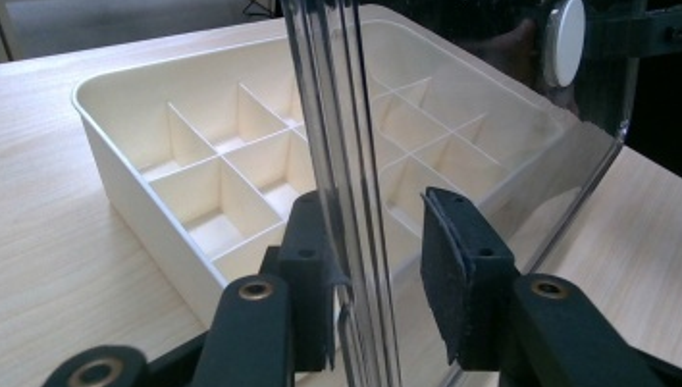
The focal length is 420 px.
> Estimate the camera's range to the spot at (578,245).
Around 34.9 centimeters
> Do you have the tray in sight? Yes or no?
Yes
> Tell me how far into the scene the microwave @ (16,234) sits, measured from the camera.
Not in view
